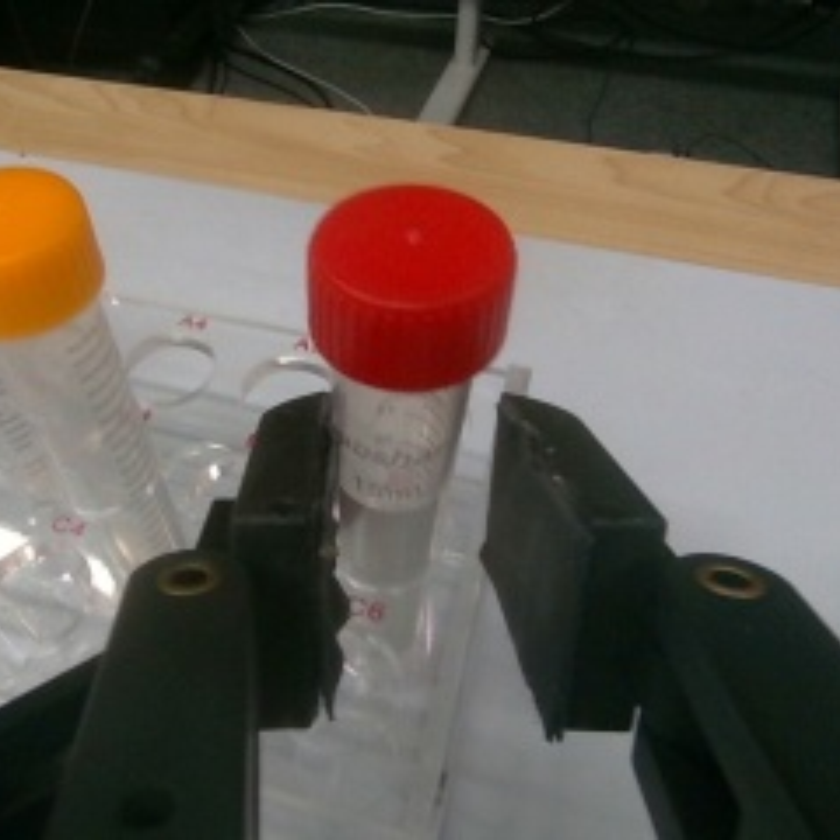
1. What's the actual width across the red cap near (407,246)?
16 millimetres.
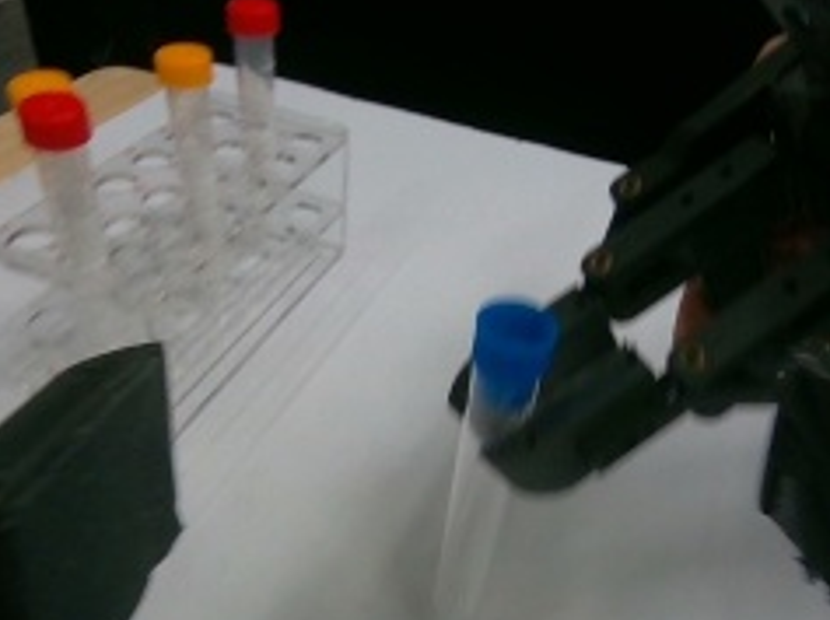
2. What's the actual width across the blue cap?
15 millimetres.
